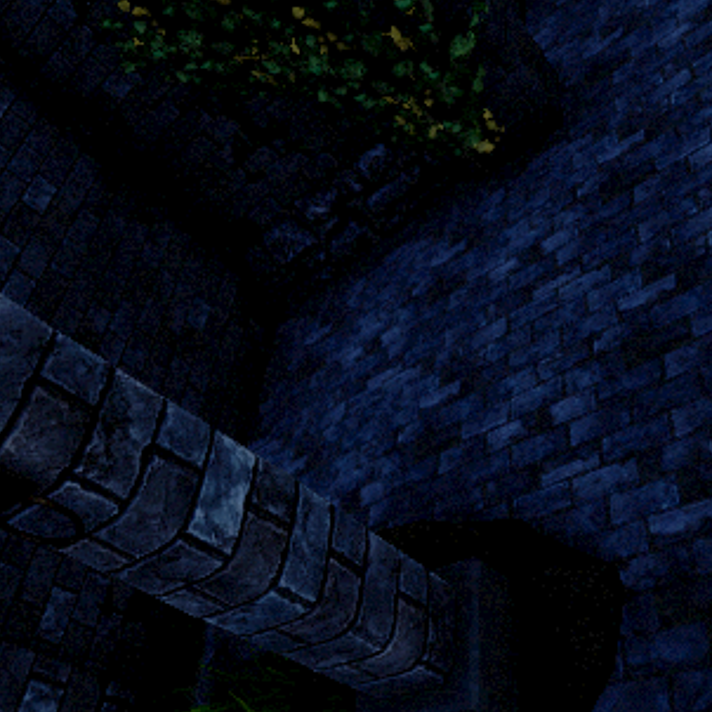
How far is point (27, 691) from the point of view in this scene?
4365 mm

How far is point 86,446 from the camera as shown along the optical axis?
2.24m

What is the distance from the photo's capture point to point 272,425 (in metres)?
6.59

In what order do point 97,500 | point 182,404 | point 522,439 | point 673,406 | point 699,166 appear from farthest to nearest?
1. point 182,404
2. point 699,166
3. point 522,439
4. point 673,406
5. point 97,500

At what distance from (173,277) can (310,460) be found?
7.42 feet

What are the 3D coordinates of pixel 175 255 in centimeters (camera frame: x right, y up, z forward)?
(-161, 84, 710)

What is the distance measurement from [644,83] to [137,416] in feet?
15.5

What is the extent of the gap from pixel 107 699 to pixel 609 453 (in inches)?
137

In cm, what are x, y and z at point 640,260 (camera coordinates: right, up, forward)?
(170, 54, 450)

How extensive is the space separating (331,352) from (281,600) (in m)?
4.11

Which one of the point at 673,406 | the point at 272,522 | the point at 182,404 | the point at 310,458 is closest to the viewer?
the point at 272,522

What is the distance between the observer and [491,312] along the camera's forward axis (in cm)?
527

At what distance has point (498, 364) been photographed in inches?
192

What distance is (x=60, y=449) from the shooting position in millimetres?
2187

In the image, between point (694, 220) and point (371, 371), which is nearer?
point (694, 220)

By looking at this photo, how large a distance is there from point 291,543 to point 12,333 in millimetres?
1118

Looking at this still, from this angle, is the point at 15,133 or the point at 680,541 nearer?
the point at 680,541

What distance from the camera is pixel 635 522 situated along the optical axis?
3420 mm

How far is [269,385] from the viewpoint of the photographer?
279 inches

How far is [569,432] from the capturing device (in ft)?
13.3

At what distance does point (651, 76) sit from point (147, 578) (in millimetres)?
4974

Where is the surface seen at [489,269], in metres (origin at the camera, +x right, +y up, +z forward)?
(0.99, 0.59, 5.60)

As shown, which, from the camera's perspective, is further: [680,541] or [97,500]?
[680,541]
